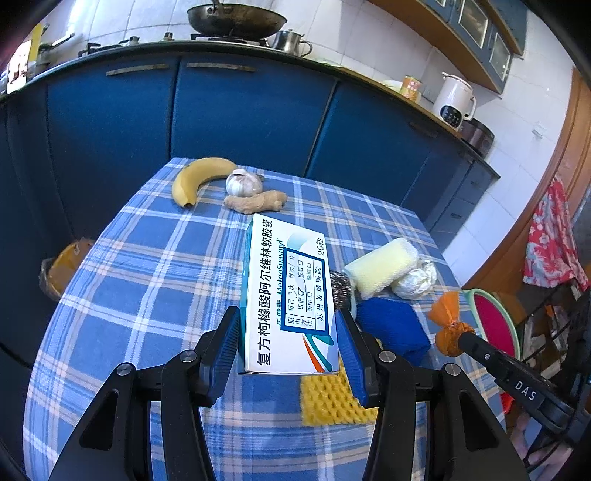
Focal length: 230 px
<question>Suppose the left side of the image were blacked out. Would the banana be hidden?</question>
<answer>Yes</answer>
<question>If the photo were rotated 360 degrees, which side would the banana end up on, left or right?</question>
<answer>Left</answer>
